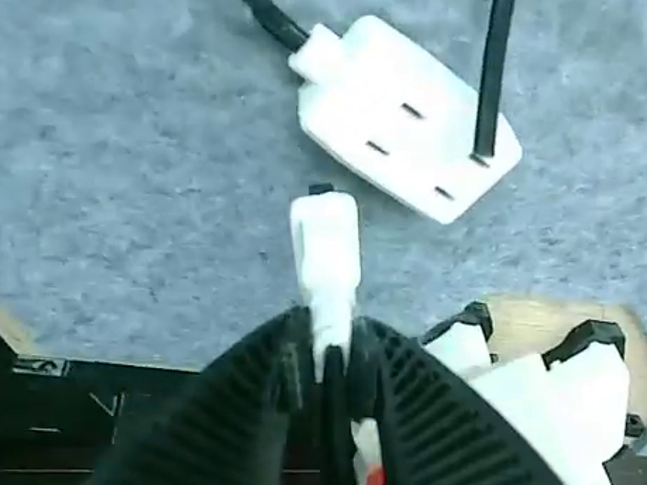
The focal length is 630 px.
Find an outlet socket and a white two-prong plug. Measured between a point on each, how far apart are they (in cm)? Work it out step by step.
Outlet socket: at (399, 136), depth ~ 14.6 cm
White two-prong plug: at (324, 240), depth ~ 13.8 cm
Gap in the image plane ~ 2.9 cm
Depth gap = 14.6 - 13.8 = 0.8 cm
Total distance = sqrt(gap in the image plane**2 + depth gap**2) = sqrt(2.9**2 + 0.8**2) = 3.0 cm
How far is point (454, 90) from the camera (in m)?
0.15
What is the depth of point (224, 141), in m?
0.16
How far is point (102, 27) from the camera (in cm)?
14.1
